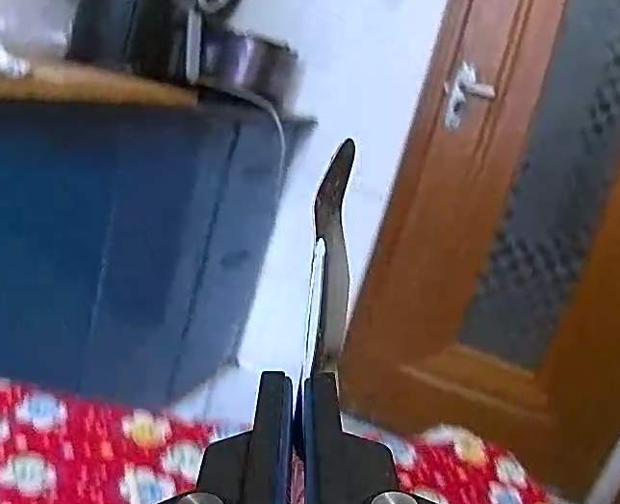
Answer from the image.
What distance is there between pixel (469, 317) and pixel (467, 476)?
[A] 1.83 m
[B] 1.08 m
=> B
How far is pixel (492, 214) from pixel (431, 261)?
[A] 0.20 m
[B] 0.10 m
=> A
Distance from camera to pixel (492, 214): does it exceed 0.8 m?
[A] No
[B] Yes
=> B
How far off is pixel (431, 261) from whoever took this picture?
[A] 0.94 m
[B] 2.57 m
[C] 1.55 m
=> C
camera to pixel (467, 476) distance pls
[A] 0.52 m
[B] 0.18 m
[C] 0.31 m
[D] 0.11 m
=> A
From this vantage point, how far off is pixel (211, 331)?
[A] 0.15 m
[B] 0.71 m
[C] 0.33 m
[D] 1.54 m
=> D
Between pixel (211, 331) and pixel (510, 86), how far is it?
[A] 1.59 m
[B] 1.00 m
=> B
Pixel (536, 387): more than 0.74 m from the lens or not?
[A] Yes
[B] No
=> A
